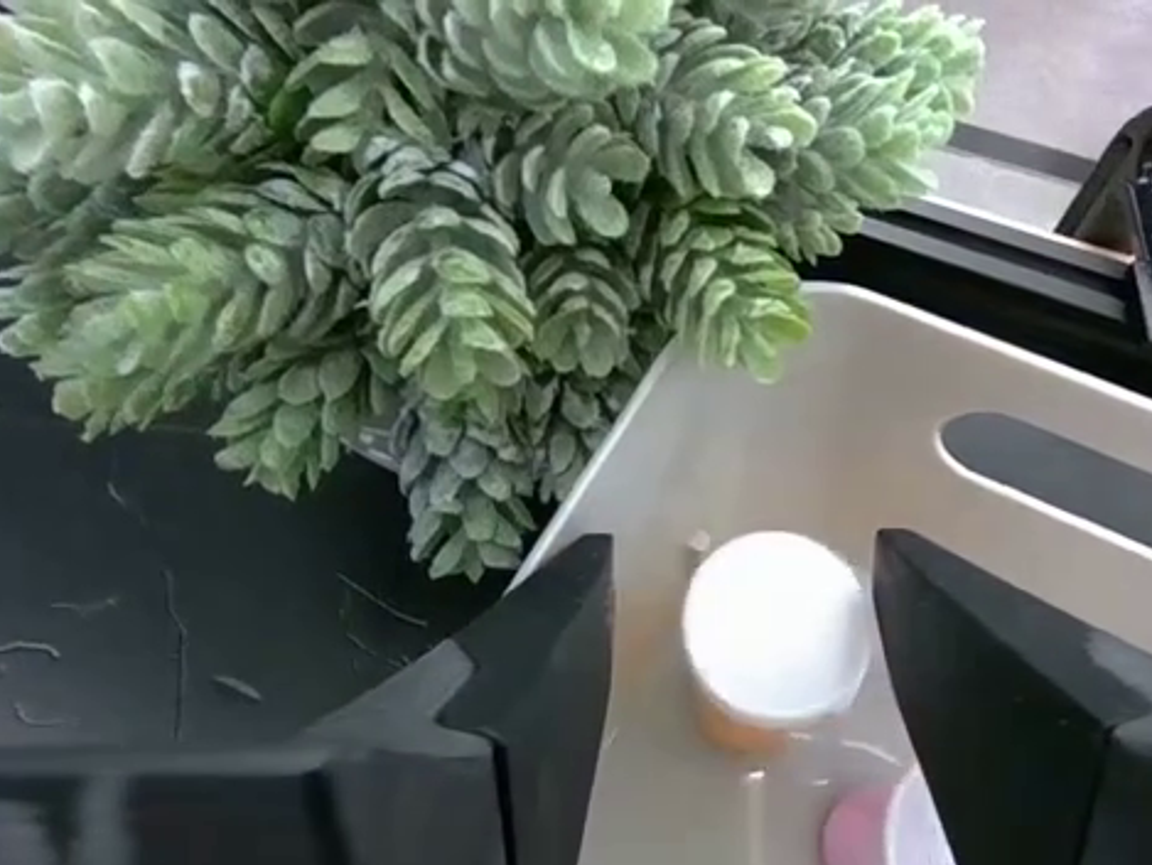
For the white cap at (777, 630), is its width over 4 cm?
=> no
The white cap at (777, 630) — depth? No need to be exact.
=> 10 cm
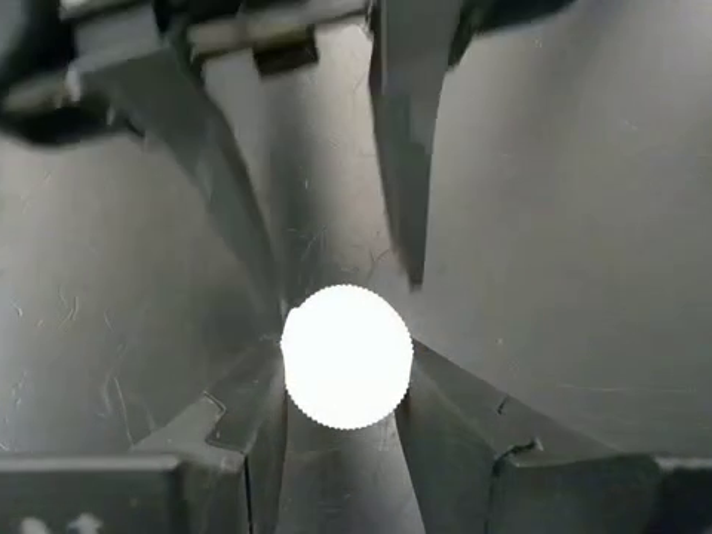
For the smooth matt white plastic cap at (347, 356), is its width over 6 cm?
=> no
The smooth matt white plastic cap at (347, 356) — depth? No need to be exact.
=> 9 cm
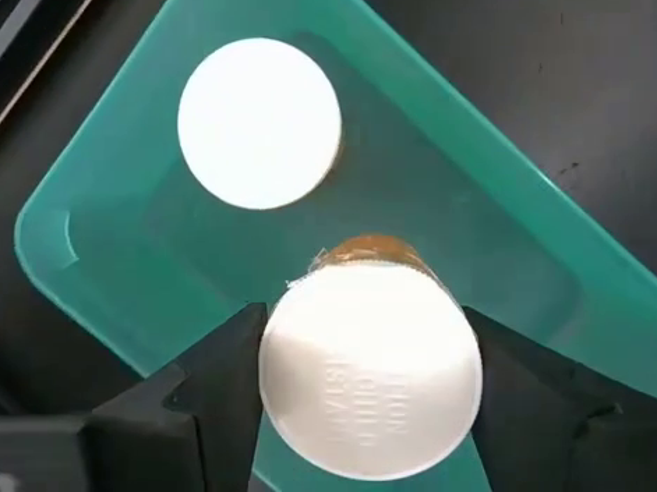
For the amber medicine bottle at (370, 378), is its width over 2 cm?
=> yes
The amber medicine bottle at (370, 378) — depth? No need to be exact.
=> 9 cm
